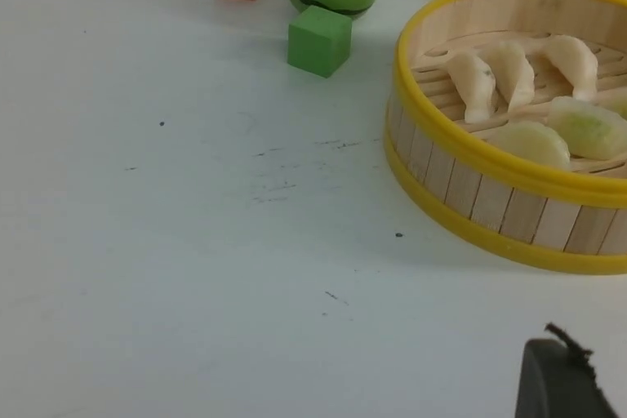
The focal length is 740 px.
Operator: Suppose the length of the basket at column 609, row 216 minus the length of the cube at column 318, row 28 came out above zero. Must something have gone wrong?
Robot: No
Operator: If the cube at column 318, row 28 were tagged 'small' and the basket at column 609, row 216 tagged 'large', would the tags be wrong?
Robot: No
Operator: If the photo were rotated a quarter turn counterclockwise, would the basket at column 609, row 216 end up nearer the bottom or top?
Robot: Top
